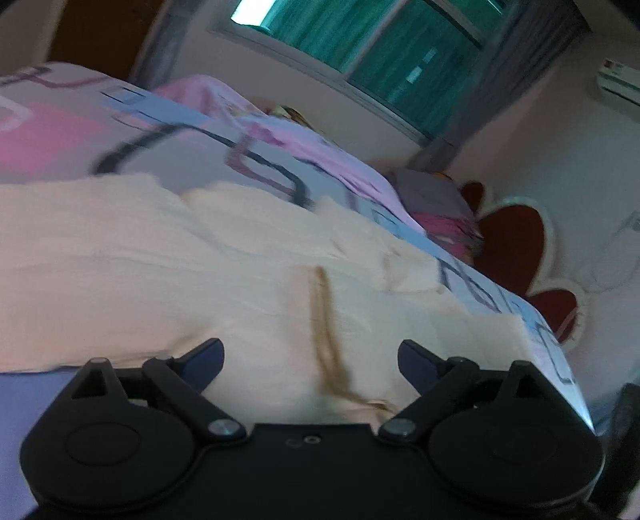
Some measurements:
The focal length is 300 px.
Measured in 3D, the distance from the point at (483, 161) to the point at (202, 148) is 217 cm.
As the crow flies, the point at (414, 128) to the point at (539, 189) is 95 cm.
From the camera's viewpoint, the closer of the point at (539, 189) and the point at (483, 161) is the point at (539, 189).
